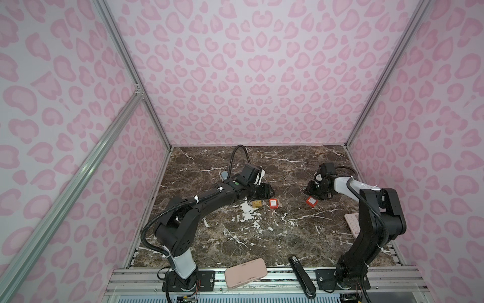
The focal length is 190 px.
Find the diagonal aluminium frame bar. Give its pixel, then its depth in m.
(57, 205), 0.535 m
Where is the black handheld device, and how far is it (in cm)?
(308, 285), 69.3 cm
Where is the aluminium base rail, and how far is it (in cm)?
(134, 285), 75.2 cm
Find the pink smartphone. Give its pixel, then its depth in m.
(241, 274), 0.749 m
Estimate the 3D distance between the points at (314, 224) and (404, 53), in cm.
84.6
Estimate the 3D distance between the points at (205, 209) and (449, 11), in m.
1.040
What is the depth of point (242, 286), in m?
0.736
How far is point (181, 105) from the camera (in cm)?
104.3
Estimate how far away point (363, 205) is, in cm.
52.2
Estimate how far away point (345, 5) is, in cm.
73.1
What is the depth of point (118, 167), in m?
0.822
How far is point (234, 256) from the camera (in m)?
0.810
